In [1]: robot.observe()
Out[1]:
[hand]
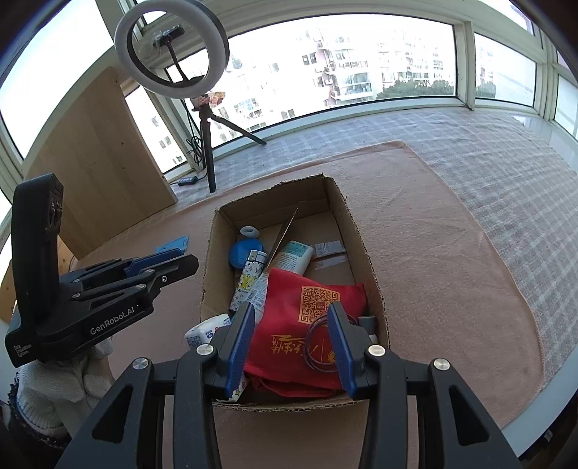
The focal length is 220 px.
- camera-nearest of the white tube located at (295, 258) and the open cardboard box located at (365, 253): The open cardboard box.
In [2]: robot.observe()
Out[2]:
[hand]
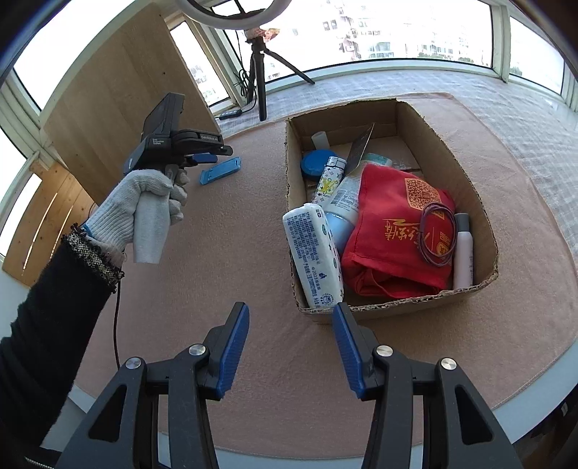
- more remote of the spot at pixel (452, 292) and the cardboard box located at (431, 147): The cardboard box located at (431, 147).
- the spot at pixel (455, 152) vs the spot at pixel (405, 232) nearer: The spot at pixel (405, 232).
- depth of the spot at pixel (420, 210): 153 mm.
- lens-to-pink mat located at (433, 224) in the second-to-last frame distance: 262 mm.
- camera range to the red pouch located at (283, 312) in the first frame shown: 189 mm.
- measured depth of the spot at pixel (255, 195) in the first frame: 298 mm.
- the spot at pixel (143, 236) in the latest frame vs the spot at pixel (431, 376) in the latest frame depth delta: 145 mm.
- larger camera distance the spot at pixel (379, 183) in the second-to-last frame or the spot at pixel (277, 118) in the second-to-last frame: The spot at pixel (277, 118) in the second-to-last frame.
